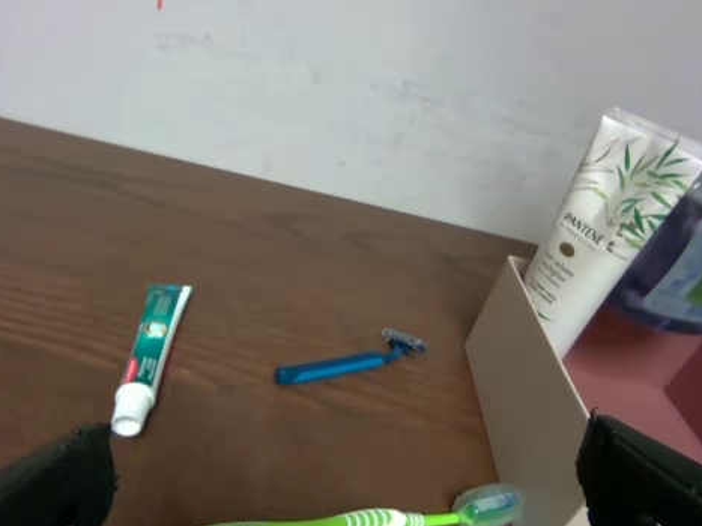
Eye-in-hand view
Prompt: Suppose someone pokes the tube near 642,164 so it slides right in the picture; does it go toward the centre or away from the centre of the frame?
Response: away from the centre

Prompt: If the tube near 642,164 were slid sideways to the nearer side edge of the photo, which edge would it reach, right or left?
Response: right

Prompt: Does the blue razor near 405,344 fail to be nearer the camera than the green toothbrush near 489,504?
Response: yes

